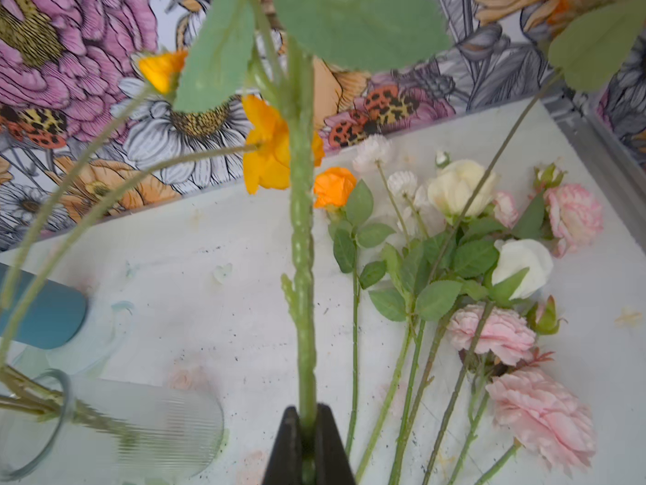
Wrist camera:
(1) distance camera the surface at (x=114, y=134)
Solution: I'd estimate 49.7cm.
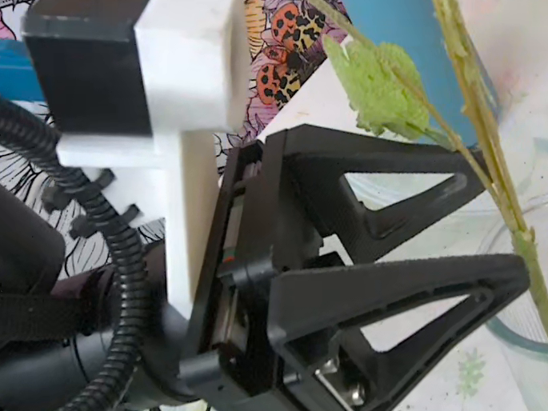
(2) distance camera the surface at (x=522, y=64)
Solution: I'd estimate 52.7cm.
